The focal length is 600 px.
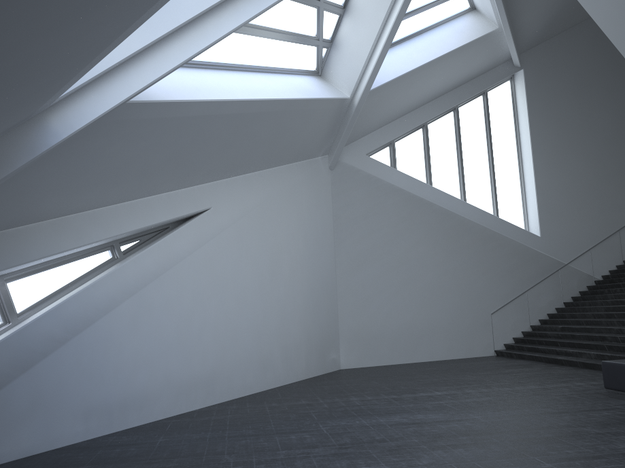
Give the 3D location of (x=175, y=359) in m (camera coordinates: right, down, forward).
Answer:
(-2.27, 2.08, 10.01)

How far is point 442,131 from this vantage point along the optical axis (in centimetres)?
1973

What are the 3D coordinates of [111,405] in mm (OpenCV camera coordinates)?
(-2853, 2436, 8626)

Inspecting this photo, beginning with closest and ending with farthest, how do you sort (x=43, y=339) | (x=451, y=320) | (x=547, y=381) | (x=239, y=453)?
1. (x=239, y=453)
2. (x=43, y=339)
3. (x=547, y=381)
4. (x=451, y=320)

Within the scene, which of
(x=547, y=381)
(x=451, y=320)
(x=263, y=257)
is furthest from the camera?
(x=451, y=320)

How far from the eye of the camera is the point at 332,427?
26.9 ft

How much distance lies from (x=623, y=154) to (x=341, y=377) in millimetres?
14642

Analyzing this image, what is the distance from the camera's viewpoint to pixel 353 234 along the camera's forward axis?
17.2m

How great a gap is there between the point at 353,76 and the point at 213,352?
25.6 feet

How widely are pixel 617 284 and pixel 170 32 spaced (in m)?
16.5

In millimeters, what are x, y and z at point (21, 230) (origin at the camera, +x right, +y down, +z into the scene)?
(-3829, -45, 7954)

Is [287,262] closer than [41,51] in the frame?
No

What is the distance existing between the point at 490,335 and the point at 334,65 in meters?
9.51

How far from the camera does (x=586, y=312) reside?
1791cm

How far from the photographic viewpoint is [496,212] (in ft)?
65.6

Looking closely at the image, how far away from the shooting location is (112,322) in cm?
879

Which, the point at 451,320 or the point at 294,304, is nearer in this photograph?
the point at 294,304

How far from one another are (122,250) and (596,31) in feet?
66.0

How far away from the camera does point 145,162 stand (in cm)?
943

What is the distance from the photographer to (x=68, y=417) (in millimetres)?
7900

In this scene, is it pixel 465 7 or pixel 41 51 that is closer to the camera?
pixel 41 51

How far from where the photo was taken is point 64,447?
7747 mm

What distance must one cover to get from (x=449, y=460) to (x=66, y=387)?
495 cm
